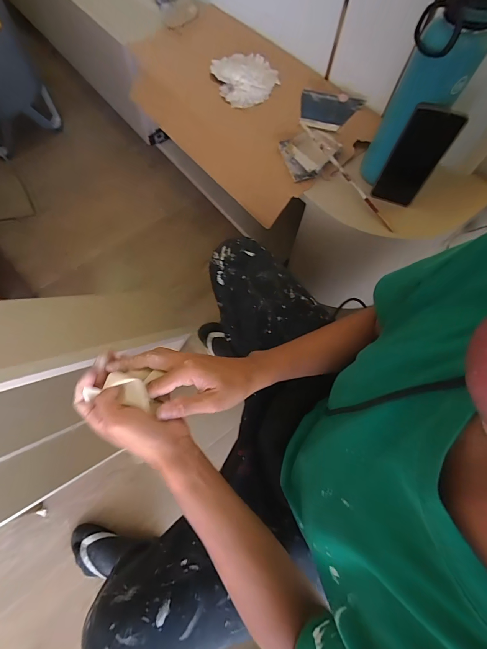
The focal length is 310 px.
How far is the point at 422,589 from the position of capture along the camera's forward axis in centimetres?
18.8

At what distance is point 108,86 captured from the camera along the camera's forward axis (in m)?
1.018

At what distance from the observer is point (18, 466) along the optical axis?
22.30 inches

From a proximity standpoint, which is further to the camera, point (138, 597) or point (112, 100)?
point (112, 100)

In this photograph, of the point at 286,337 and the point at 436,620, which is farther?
the point at 286,337

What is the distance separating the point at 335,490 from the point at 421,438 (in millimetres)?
126

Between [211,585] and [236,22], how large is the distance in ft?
4.005

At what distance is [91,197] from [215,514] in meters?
1.273

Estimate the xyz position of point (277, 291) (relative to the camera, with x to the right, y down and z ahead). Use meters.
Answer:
(0.057, -0.060, 0.562)

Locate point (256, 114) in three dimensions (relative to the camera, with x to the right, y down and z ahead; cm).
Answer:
(2.5, -47.4, 69.1)

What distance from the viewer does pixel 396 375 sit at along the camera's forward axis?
28.2 cm

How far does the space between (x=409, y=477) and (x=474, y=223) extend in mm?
686

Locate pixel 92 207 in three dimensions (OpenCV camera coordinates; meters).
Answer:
(-0.621, -0.479, 1.198)

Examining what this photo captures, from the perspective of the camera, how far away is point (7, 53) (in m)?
1.127

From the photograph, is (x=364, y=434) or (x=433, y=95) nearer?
(x=364, y=434)

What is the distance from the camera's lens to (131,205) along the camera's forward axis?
1.263 meters

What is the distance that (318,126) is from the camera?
677 mm

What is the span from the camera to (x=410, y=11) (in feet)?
2.596

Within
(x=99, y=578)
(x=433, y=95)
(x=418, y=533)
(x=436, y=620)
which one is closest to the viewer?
(x=436, y=620)

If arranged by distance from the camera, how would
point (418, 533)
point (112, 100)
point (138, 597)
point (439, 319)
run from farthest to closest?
1. point (112, 100)
2. point (138, 597)
3. point (439, 319)
4. point (418, 533)

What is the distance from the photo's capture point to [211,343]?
37.19 inches

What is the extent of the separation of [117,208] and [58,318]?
830 millimetres

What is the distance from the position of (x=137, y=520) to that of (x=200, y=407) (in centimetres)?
67.2
